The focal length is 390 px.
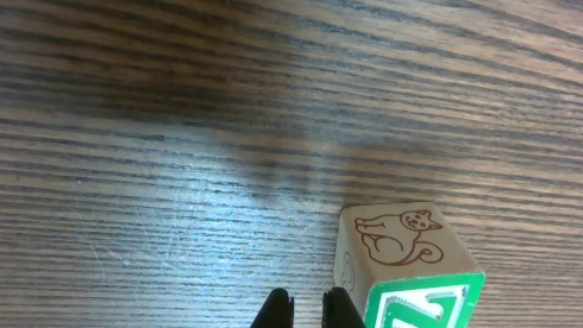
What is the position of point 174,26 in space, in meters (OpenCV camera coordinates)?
(-0.025, -0.030, 0.085)

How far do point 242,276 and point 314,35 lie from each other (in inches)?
3.04

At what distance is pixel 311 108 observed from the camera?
98 mm

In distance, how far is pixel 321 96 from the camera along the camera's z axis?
0.318 feet

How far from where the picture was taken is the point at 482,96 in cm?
10.2

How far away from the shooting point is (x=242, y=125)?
0.322 ft

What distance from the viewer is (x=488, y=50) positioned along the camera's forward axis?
96 millimetres

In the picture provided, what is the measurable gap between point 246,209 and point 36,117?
0.056 metres

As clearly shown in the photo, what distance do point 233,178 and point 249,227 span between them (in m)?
0.018

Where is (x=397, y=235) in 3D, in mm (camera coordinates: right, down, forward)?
(29, 19, 103)

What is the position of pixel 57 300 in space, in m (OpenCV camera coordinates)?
(-0.072, 0.042, 0.120)

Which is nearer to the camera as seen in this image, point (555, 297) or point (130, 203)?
point (130, 203)

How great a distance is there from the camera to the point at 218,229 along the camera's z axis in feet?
0.373

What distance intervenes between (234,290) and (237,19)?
0.276 ft

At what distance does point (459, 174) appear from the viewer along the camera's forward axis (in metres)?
0.114

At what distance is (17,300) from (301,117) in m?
0.103

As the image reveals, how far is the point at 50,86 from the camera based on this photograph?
8.8cm

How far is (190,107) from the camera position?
3.71 inches

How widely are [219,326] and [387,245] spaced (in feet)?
0.232

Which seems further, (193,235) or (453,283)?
(193,235)

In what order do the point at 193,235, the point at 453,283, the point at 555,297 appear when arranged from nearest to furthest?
the point at 453,283 → the point at 193,235 → the point at 555,297

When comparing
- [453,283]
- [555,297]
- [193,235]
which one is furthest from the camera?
[555,297]
